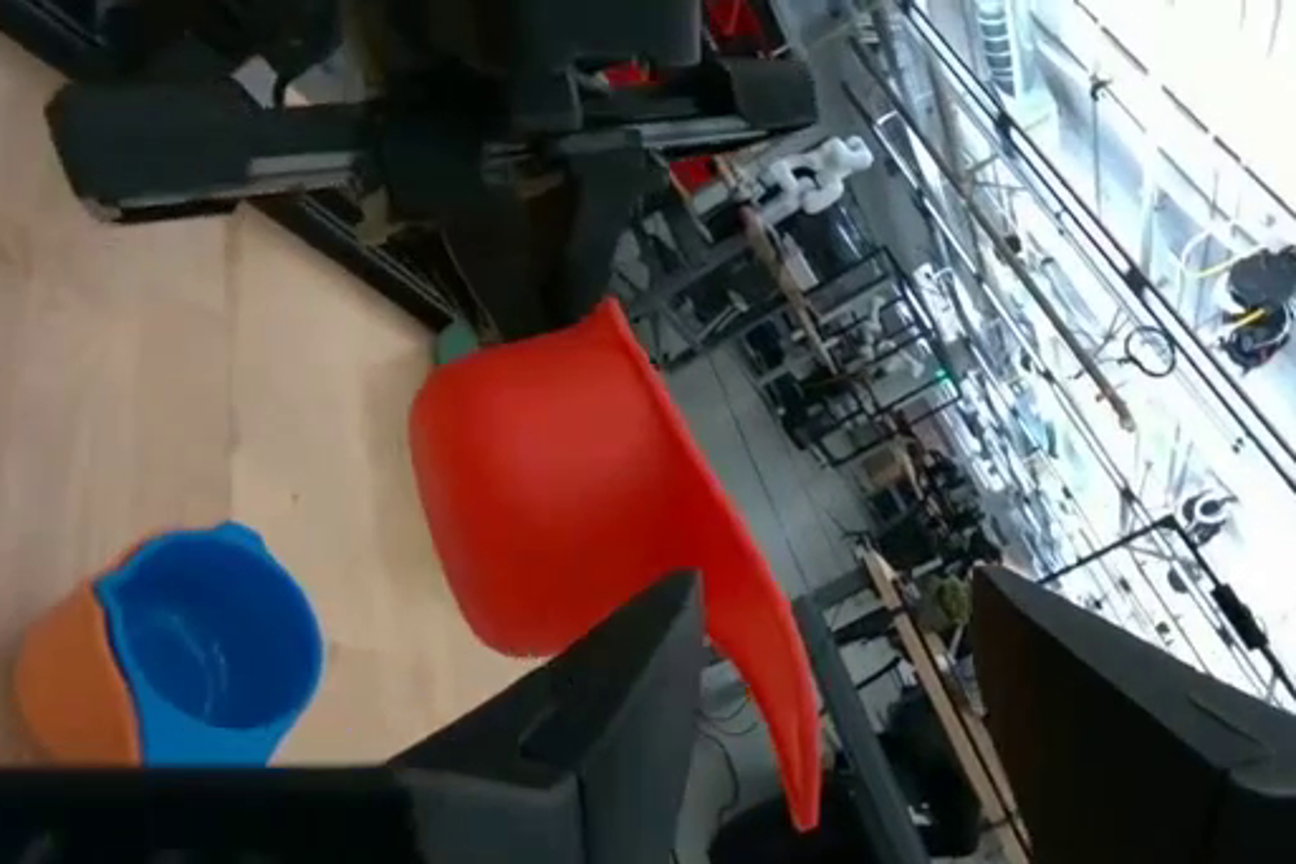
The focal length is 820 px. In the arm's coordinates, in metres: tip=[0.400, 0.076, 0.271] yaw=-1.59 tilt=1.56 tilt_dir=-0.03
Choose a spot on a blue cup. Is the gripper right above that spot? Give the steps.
Blue cup: at (195, 642)
Going straight down, the gripper lands: below the image
Error right in the image ≈ -0.022 m
Error up in the image ≈ 0.177 m
Image right, in the arm's axes = (cos(yaw), sin(yaw)) = (cos(-1.59), sin(-1.59)) = (-0.019, -1.000)
Image up, in the arm's axes = (-sin(yaw), cos(yaw)) = (1.000, -0.019)
Move = error right · image right + error up · image up = -0.022 · (-0.019, -1.000) + 0.177 · (1.000, -0.019) = (0.177, 0.019) m
Target = tip + move = (0.400, 0.076) + (0.177, 0.019) = (0.577, 0.095) m
Distance to move = √(0.177² + 0.019²) = 0.178 m
Lined up (within 0.02 m)? 0.178 ≥ 0.02, so no
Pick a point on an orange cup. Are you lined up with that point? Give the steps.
Orange cup: at (56, 683)
Going straight down, the gripper lands: below the image
Error right in the image ≈ -0.043 m
Error up in the image ≈ 0.123 m
Image right, in the arm's axes = (cos(yaw), sin(yaw)) = (cos(-1.59), sin(-1.59)) = (-0.019, -1.000)
Image up, in the arm's axes = (-sin(yaw), cos(yaw)) = (1.000, -0.019)
Move = error right · image right + error up · image up = -0.043 · (-0.019, -1.000) + 0.123 · (1.000, -0.019) = (0.124, 0.041) m
Target = tip + move = (0.400, 0.076) + (0.124, 0.041) = (0.524, 0.117) m
Distance to move = √(0.124² + 0.041²) = 0.131 m
Lined up (within 0.02 m)? 0.131 ≥ 0.02, so no
